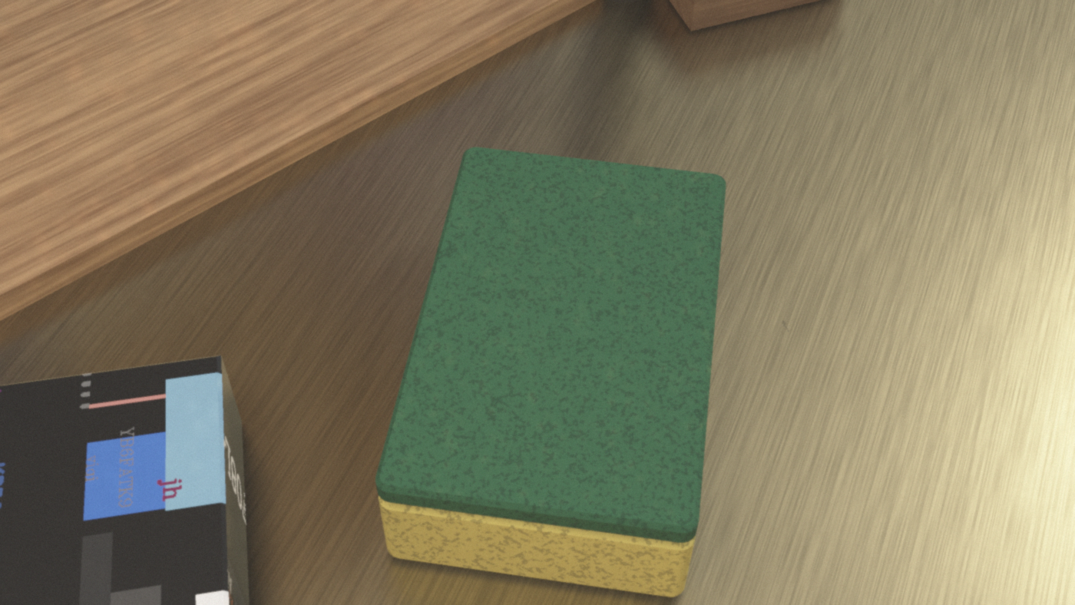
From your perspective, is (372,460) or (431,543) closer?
(431,543)

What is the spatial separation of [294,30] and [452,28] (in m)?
0.047

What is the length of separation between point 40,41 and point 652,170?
19.2cm

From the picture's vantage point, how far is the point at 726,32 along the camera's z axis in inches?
15.40

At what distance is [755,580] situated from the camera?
274 millimetres

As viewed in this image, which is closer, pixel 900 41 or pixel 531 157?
pixel 531 157

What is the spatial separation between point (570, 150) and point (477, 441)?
0.124m

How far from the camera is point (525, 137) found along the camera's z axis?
36.1 centimetres

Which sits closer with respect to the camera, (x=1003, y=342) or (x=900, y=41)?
(x=1003, y=342)

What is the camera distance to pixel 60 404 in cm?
26.8

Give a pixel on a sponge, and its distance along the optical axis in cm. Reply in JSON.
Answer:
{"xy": [560, 375], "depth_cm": 27.0}

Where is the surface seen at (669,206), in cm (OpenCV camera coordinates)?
(3.1, -2.3, 30.2)

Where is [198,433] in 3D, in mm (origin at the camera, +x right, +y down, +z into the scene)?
(-71, 27, 263)

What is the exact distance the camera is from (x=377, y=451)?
0.963 ft

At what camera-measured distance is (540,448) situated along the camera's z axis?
0.847ft

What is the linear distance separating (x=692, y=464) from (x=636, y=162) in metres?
0.122

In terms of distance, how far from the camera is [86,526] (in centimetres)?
24.9

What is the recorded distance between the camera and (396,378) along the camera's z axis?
0.307 m
